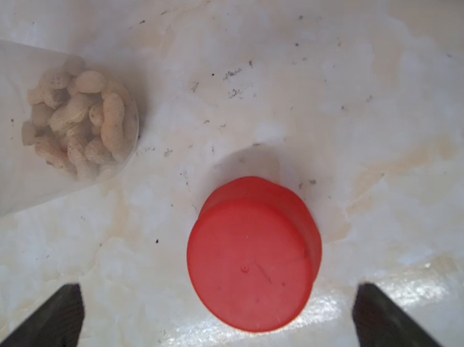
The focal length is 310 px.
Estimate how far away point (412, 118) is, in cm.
15.4
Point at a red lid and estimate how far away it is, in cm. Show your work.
Pixel: (253, 243)
Opposite edges: (192, 230), (314, 279)
Span in pixels = sqrt((314 - 192)**2 + (279 - 230)**2) = 131 px
Real span ~ 6.1 cm
Distance = focal length * real span / span in pixels = 310 * 6.1 / 131 = 14.4 cm
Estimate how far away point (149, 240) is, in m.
0.20
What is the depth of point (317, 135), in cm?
16.8
